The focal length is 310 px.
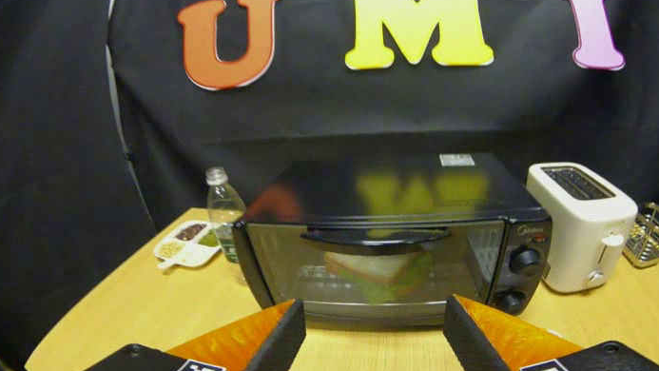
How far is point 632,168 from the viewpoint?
0.533 metres

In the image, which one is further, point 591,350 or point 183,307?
point 183,307

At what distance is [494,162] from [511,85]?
34.1 cm

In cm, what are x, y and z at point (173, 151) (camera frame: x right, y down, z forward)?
(-45.8, -10.5, 79.7)

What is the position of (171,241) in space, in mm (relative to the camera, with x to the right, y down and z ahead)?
(-348, 136, 588)

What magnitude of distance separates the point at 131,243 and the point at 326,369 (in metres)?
0.804

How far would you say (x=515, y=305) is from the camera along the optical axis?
26.4cm

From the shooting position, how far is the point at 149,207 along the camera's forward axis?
0.881m

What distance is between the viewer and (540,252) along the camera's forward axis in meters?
0.237

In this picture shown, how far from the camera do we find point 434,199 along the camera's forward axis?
297 millimetres

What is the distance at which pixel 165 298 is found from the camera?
17.31 inches

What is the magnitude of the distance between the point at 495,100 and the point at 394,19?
322 millimetres

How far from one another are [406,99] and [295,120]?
0.872ft

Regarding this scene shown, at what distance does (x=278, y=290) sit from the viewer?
1.129 feet

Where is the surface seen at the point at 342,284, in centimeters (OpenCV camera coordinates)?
(1.2, 12.7, 32.6)

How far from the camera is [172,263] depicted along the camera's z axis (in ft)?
1.696

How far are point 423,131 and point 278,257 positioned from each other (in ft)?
1.587

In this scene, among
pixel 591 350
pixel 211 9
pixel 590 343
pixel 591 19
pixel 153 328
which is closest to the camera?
pixel 591 350

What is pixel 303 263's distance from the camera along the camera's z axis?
0.318 meters

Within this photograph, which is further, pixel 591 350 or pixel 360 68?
pixel 360 68

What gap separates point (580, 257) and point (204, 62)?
35.94 inches

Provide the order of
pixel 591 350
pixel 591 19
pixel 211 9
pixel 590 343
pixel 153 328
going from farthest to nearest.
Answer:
pixel 211 9
pixel 591 19
pixel 153 328
pixel 590 343
pixel 591 350
